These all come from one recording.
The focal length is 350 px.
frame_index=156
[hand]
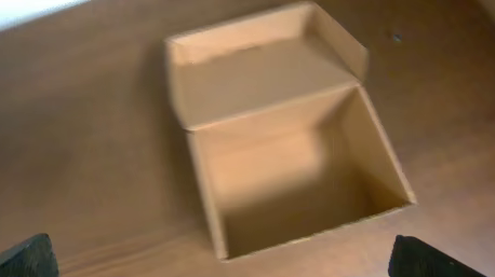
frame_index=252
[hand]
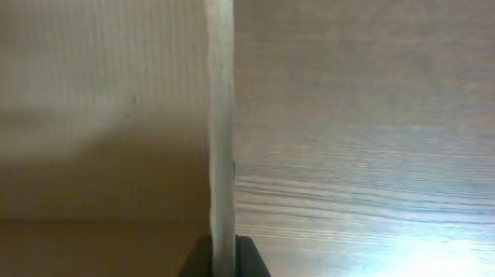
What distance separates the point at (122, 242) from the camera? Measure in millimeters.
184
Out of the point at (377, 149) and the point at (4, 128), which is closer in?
point at (4, 128)
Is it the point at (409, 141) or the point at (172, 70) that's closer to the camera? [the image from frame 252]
point at (172, 70)
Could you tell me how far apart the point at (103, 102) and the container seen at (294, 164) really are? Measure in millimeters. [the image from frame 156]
279
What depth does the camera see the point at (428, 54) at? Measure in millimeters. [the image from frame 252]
347
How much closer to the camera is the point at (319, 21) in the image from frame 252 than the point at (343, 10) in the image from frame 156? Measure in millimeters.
174
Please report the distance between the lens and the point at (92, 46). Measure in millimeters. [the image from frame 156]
512
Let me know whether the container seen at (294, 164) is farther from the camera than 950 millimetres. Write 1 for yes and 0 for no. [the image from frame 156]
0
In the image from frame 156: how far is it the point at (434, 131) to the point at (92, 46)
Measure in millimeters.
495
